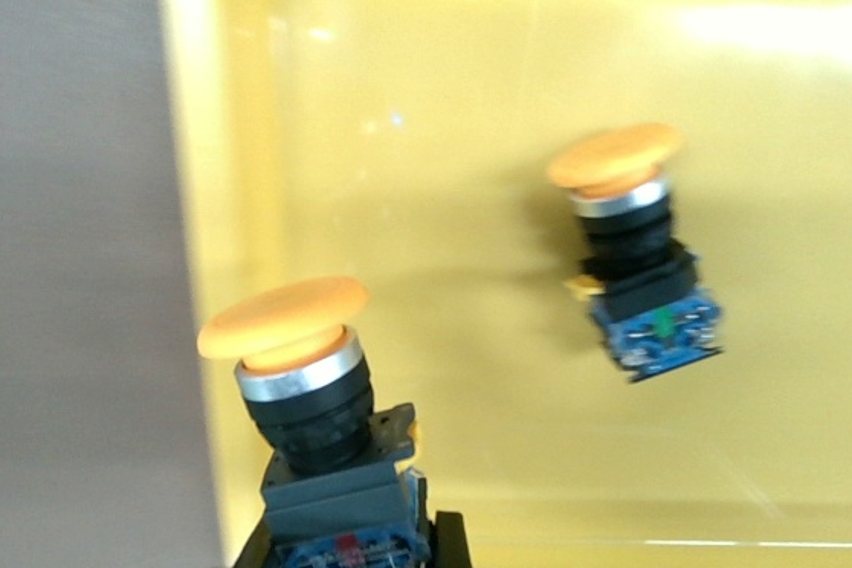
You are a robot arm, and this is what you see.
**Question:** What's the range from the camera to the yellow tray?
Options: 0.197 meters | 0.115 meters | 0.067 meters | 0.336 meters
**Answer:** 0.197 meters

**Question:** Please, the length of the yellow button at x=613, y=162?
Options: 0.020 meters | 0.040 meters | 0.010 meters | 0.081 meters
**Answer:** 0.040 meters

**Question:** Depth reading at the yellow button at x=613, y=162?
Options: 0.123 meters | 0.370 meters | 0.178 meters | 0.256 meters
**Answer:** 0.178 meters

